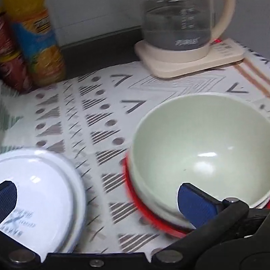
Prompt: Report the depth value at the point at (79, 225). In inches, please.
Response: 9.5 inches

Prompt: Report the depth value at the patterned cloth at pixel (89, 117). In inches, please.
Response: 16.7 inches

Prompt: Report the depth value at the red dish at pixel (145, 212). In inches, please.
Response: 8.3 inches

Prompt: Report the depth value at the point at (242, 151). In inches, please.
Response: 10.4 inches

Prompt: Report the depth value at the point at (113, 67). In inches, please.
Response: 20.3 inches

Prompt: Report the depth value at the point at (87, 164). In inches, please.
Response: 13.7 inches

